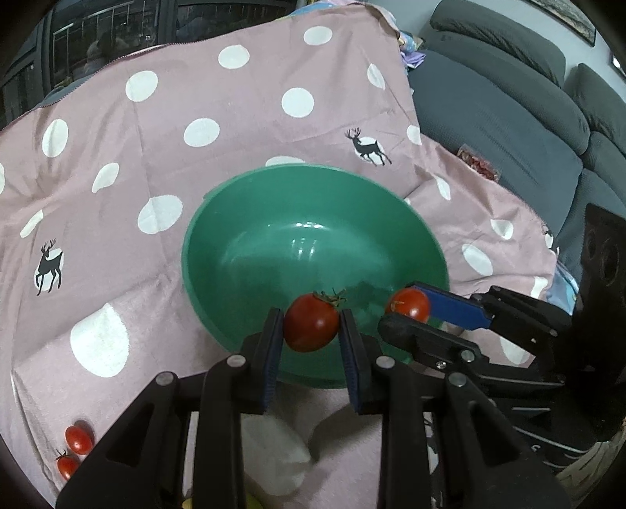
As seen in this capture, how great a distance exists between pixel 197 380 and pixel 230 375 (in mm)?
14

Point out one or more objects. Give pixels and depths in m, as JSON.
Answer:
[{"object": "dark red tomato", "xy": [311, 328], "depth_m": 0.106}, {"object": "green bowl", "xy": [313, 250], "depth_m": 0.264}, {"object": "pink spotted cloth", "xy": [117, 164], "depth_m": 0.298}]

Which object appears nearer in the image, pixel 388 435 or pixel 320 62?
pixel 388 435

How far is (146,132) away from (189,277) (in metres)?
0.379

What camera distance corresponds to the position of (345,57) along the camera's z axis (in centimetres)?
39.3

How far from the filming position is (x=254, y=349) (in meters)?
0.087

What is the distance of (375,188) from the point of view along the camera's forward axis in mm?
235

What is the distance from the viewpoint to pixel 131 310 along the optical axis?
0.161m

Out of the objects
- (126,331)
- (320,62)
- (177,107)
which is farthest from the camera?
(320,62)

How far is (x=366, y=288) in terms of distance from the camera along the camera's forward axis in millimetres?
244

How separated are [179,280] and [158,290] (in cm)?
2.2

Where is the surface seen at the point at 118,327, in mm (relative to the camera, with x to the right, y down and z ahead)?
(-171, 63, 152)

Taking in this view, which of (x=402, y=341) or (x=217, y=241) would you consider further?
(x=217, y=241)

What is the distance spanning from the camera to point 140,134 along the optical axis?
0.316 metres

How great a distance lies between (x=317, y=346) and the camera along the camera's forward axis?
0.110 m

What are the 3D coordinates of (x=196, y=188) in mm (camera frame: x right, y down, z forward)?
(-163, -93, 301)

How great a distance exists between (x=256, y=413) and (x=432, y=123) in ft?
2.238

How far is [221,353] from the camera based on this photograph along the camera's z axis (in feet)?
0.506
